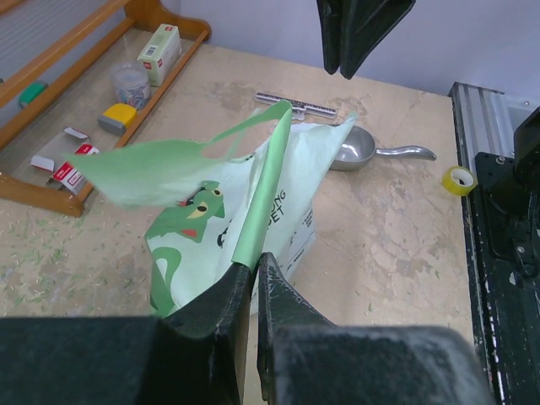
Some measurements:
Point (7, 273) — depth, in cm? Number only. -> 39.1
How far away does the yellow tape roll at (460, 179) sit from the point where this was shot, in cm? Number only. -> 52.9
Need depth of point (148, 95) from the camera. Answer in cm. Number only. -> 55.6
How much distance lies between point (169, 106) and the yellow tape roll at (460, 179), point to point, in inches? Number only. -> 20.0
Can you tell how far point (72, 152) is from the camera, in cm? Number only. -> 48.4
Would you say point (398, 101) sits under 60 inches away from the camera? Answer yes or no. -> yes
